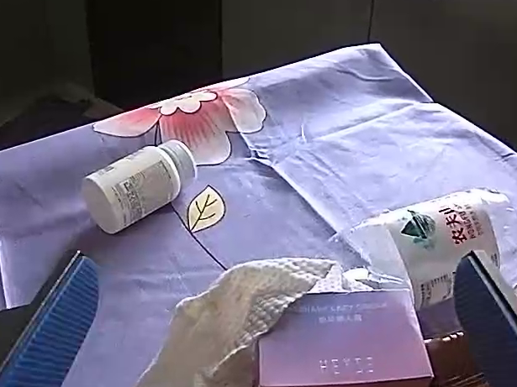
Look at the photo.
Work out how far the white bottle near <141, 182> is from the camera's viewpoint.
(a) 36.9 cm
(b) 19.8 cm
a
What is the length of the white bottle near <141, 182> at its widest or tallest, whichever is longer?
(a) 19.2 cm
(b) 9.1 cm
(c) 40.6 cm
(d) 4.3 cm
b
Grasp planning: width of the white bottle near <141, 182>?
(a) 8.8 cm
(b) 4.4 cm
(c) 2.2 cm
b
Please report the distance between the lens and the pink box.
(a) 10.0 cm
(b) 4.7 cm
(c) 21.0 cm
c
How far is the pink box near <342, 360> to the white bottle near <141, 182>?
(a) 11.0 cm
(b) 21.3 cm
b
